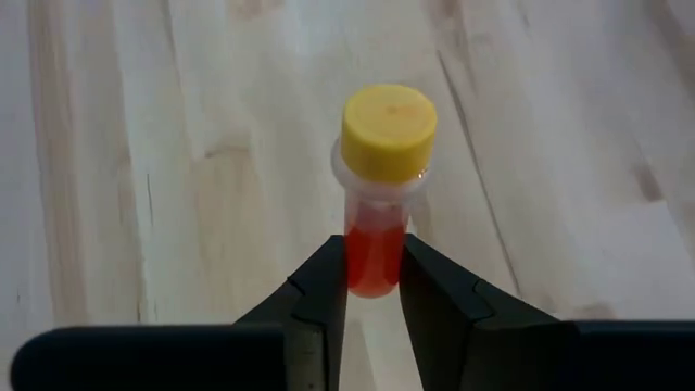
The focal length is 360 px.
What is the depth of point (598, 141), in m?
0.197
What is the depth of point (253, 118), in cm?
23.6
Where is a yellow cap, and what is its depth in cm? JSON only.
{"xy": [389, 113], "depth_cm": 5.8}
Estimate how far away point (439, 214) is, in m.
0.205
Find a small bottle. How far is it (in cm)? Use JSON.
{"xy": [382, 148], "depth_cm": 5.6}
